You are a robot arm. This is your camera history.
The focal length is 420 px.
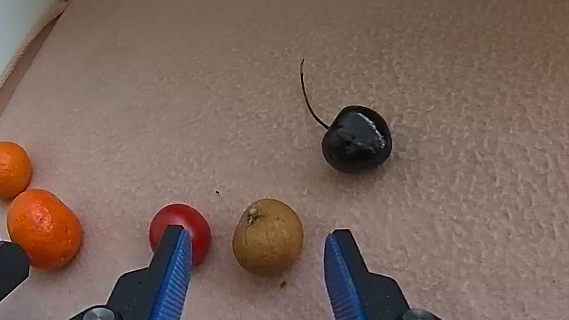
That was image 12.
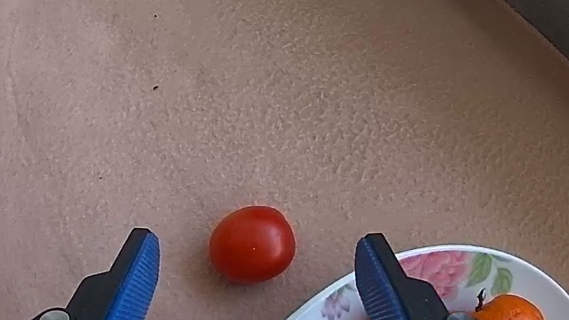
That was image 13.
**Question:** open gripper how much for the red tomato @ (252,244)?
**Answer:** 1.3 in wide.

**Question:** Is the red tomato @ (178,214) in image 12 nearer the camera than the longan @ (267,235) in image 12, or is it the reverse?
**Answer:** The longan is closer to the camera.

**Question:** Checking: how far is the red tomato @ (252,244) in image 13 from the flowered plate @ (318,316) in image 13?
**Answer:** Straight line: 1.4 in.

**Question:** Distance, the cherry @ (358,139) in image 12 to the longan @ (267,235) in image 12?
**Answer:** My estimate is 1.8 in.

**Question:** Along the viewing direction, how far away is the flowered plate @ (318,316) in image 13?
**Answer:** About 5.3 in.

